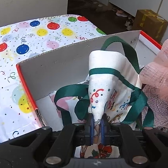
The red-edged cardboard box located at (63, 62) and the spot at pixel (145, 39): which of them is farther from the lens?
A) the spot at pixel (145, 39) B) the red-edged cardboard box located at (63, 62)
A
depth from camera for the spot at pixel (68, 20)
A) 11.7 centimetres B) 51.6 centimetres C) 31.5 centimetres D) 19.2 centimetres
B
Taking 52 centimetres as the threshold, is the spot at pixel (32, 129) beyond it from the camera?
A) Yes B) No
B
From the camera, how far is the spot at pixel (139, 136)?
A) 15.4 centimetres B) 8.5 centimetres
B
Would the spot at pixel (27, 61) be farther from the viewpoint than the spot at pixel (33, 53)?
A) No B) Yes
A
